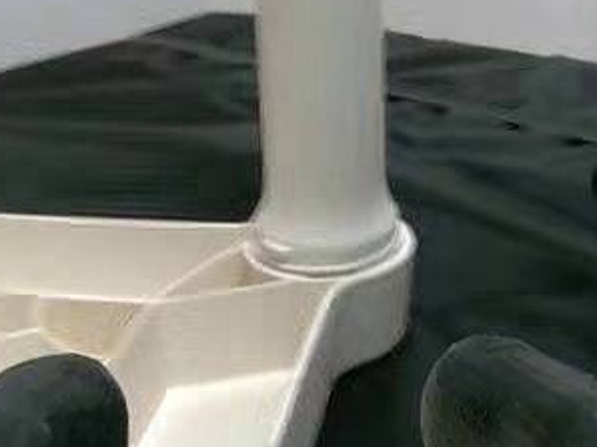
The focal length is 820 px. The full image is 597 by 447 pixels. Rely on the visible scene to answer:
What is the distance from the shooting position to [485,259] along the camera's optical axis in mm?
317

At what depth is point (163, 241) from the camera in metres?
0.27

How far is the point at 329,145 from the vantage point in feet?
0.80

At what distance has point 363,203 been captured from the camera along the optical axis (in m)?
0.25

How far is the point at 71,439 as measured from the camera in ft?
0.25

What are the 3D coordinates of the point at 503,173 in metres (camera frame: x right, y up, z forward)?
(0.093, 0.022, 0.392)

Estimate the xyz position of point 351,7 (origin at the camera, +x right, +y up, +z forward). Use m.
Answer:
(0.014, 0.058, 0.232)

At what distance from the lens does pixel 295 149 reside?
0.802 ft

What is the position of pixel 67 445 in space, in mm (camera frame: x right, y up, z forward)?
(-22, -21, 74)

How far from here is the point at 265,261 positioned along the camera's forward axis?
0.25 m

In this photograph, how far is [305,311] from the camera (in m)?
0.24

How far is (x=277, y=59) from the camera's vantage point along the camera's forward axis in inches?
9.44
